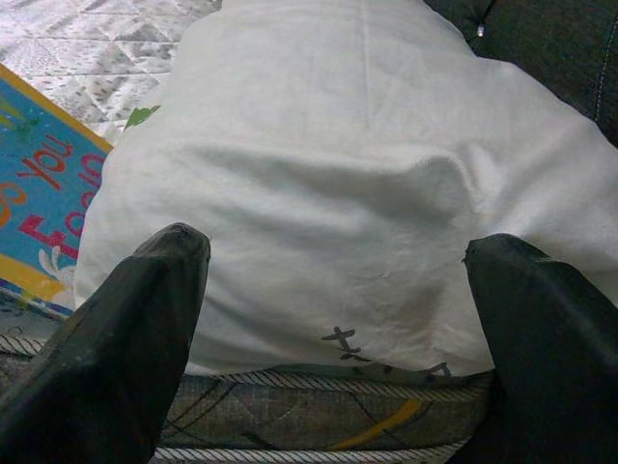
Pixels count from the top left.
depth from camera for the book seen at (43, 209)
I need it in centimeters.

I'd estimate 26.2 centimeters.

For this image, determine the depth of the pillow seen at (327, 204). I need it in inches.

Depth: 7.3 inches.

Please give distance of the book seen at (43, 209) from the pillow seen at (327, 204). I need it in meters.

Approximately 0.203 meters.

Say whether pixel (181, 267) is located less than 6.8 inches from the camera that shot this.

Yep

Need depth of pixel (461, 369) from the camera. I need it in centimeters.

Around 21.0 centimeters.

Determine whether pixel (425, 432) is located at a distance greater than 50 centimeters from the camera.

Nope

